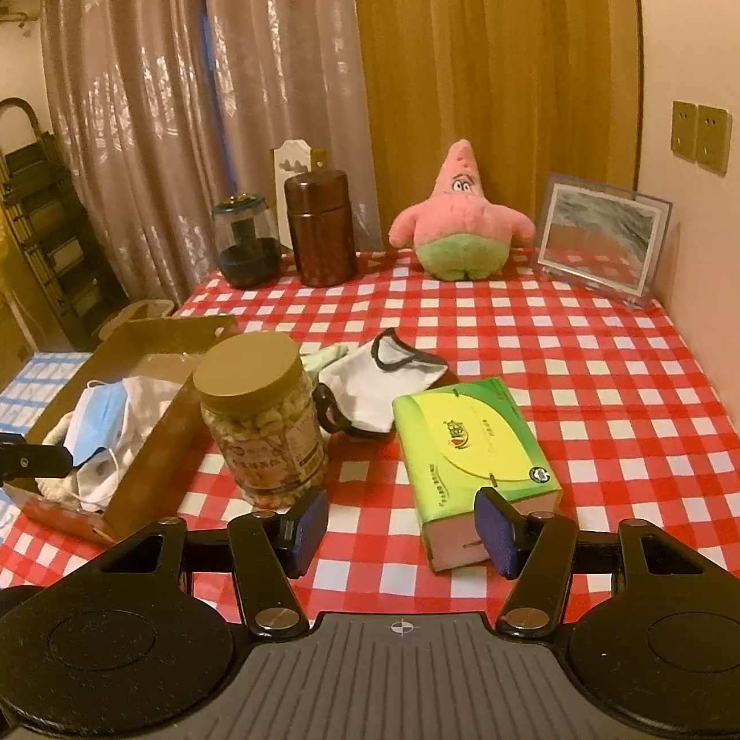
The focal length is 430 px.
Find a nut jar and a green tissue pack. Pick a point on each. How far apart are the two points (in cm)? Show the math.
Nut jar: pixel (262, 422), depth ≈ 32.7 cm
Green tissue pack: pixel (471, 450), depth ≈ 30.4 cm
Difference across the image ≈ 16.2 cm
Depth difference = 32.7 - 30.4 = 2.3 cm
Distance = √(difference across the image² + depth difference²) = √(16.2² + 2.3²) = 16.4 cm
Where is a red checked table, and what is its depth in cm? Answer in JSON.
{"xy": [601, 370], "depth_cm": 49.3}
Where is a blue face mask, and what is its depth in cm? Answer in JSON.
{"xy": [97, 419], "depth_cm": 40.1}
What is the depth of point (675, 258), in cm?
55.2
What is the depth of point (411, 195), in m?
0.76
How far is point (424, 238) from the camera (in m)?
0.67
